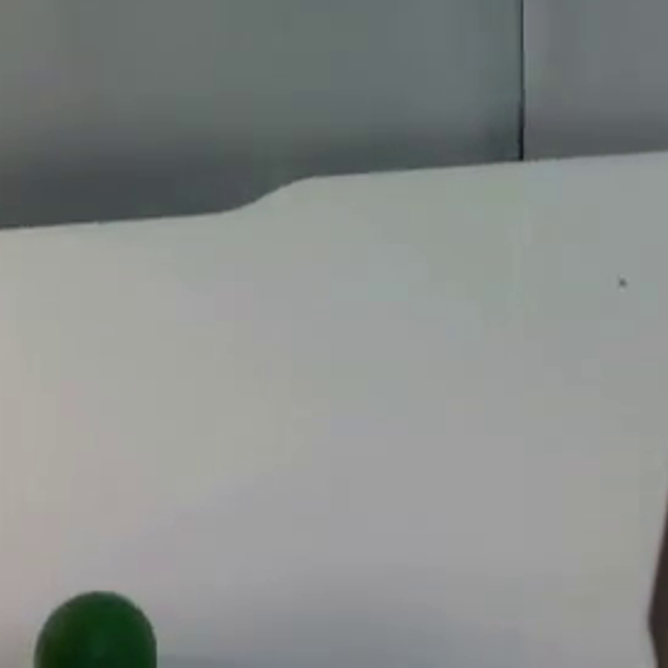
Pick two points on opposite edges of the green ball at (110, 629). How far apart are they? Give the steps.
Real size ≈ 4.0 cm
Edge pixels: (42, 629), (153, 629)
Size in pixels = 153 − 42 = 111 px
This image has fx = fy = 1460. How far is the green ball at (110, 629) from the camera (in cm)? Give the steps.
Distance = focal length × real size ÷ size in pixels = 1460 × 4.0 ÷ 111 = 52.6 cm
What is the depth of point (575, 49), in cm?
84.2
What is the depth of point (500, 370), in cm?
68.0
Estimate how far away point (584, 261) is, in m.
0.745
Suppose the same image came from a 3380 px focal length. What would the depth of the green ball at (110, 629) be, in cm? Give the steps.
Distance = focal length × real size ÷ size in pixels = 3380 × 4.0 ÷ 111 = 121.8 cm
